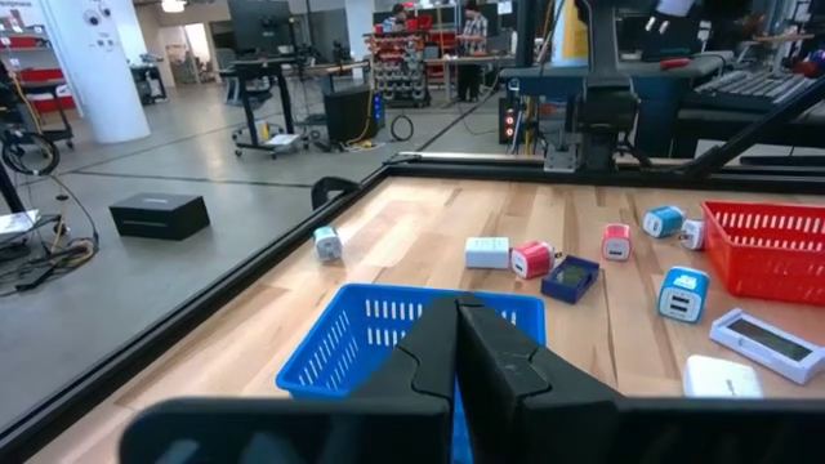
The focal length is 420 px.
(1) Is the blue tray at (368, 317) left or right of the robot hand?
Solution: Left
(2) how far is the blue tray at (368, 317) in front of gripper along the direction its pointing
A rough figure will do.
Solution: 19 cm
